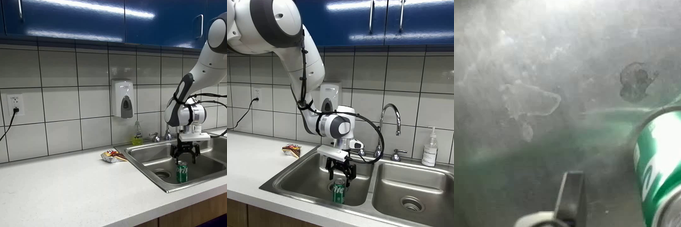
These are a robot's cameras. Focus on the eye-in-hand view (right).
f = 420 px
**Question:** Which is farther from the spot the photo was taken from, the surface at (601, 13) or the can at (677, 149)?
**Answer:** The surface at (601, 13).

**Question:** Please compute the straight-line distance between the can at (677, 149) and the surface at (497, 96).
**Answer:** 12.2cm.

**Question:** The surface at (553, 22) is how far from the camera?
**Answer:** 24.8cm.

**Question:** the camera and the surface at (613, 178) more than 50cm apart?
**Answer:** Nope.

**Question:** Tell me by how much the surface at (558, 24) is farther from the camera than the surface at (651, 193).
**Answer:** 7.5cm.

